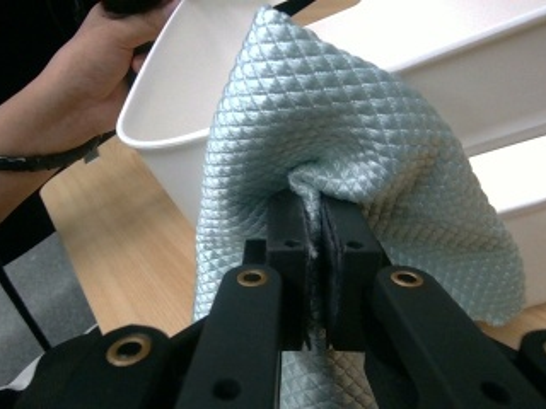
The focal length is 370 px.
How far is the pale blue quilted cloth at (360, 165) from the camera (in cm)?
9.5
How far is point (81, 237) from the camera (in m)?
0.37
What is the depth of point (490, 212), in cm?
10.8
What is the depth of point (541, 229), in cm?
14.8
